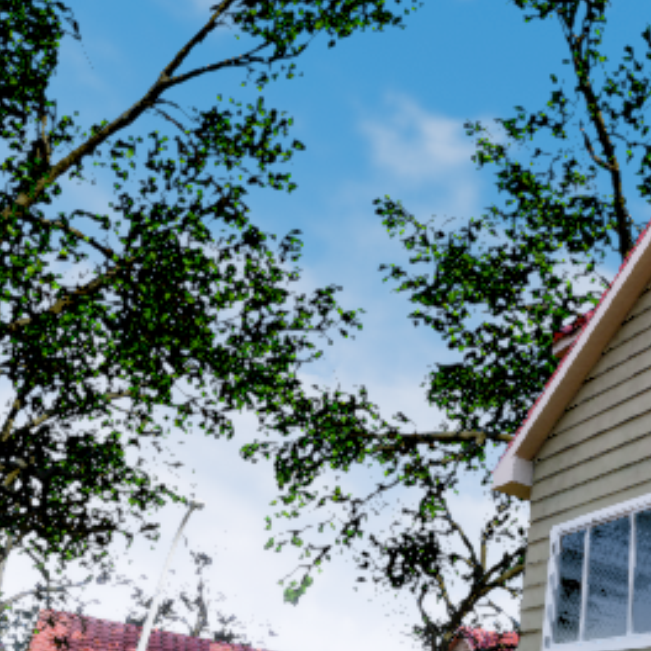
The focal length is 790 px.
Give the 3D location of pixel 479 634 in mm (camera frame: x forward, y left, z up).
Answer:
(37308, -7681, -15124)

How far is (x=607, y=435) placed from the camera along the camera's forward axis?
8033mm

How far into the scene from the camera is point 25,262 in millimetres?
11970

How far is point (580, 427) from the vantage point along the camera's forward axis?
8.57 m

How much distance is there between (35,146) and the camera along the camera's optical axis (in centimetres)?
1703

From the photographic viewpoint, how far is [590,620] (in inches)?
288

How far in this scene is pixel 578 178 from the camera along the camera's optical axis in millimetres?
28369

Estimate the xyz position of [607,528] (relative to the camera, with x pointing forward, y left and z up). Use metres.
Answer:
(7.55, -2.89, -2.08)

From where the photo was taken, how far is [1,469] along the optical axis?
1628 cm

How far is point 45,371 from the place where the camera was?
980 inches

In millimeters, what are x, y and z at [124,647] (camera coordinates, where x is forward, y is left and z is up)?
(33160, 7463, -12757)

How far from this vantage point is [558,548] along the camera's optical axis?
8.22m
